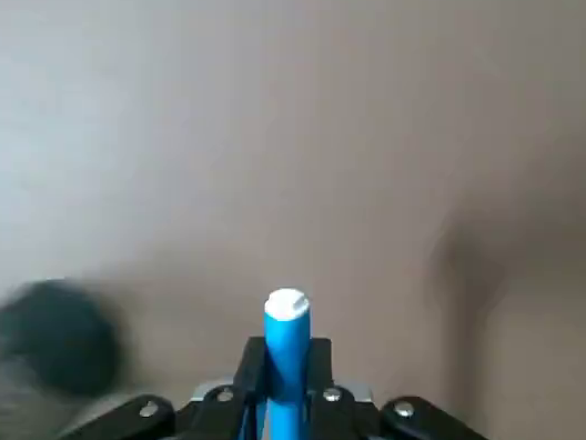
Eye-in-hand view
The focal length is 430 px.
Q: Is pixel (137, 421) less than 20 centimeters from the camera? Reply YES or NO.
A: YES
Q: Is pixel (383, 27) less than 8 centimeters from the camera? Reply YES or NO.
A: NO
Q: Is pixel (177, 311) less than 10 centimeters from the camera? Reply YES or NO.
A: NO
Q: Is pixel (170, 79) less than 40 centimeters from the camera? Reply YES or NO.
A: YES
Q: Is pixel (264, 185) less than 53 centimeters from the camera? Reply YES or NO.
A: YES
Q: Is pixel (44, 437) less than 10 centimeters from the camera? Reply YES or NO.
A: NO
